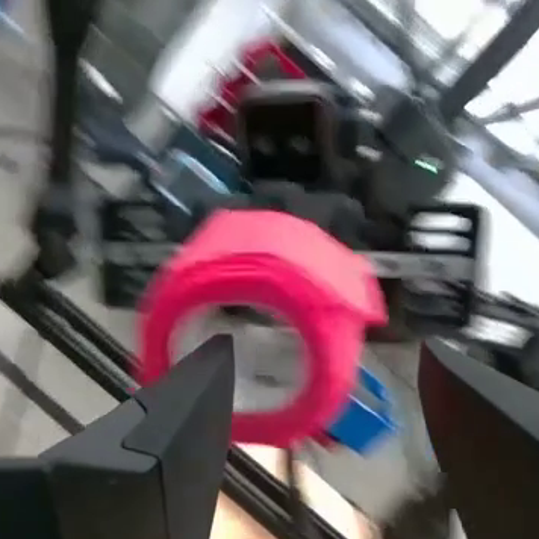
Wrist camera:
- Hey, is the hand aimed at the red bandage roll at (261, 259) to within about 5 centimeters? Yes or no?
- yes
